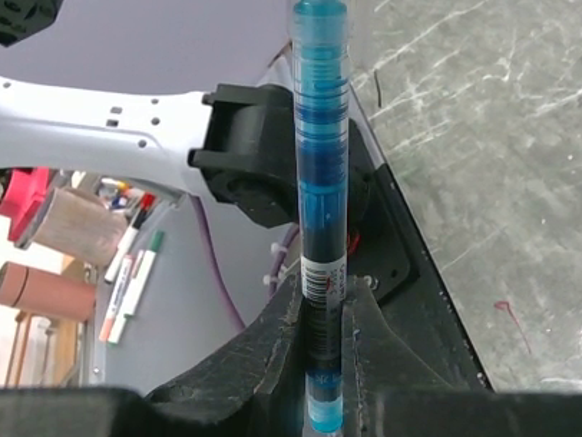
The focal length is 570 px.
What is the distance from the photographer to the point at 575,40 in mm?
367

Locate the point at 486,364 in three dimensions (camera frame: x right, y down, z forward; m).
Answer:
(0.121, 0.091, 0.338)

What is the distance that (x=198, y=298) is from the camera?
0.645 metres

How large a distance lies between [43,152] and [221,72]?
0.330 metres

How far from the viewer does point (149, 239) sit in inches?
31.43

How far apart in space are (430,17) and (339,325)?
18.14 inches

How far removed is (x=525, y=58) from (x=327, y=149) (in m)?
0.353

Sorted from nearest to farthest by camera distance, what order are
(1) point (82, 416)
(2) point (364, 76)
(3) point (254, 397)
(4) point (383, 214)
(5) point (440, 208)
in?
(1) point (82, 416), (3) point (254, 397), (5) point (440, 208), (4) point (383, 214), (2) point (364, 76)

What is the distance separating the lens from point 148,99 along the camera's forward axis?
40.8cm

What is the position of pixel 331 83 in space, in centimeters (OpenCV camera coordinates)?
(0.7, -2.3, 9.7)

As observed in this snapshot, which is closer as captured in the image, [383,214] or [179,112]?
[179,112]

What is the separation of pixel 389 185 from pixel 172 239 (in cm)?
37.8

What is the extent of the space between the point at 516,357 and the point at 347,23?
287 millimetres

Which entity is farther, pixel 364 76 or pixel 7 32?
pixel 364 76

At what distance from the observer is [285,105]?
40.1 centimetres

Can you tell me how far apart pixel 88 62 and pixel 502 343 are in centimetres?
54.3

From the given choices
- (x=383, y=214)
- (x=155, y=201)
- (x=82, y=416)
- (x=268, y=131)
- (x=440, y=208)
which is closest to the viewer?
(x=82, y=416)

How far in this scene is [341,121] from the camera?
0.103 meters

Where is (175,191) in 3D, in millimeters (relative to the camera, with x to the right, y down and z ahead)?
(-153, -37, 775)

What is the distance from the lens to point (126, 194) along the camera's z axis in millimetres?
934

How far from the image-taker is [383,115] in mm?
506

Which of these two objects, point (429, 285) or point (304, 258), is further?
point (429, 285)

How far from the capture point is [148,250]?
0.775m
